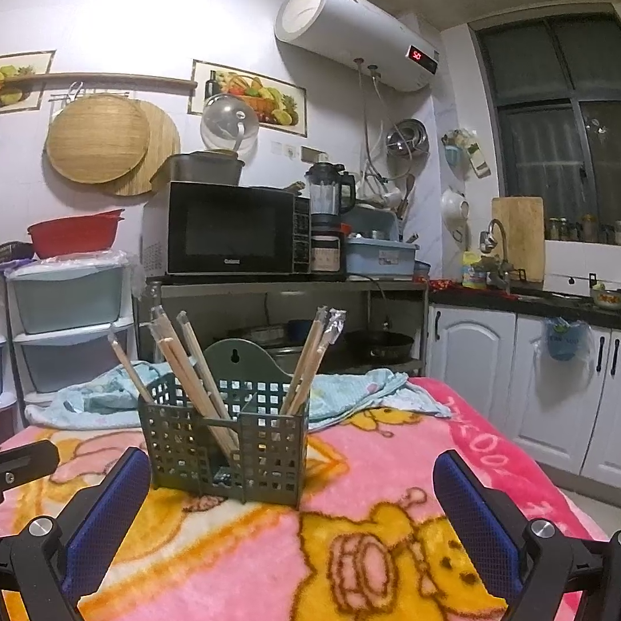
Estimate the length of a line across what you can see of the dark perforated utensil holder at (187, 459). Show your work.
True span ≈ 17.4 cm
Opposite edges: (215, 495), (231, 340)
Apparent span = √((231 - 215)² + (495 - 340)²) = 156 px
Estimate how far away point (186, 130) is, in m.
1.113
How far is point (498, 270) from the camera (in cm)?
153.3
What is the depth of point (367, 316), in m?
1.796
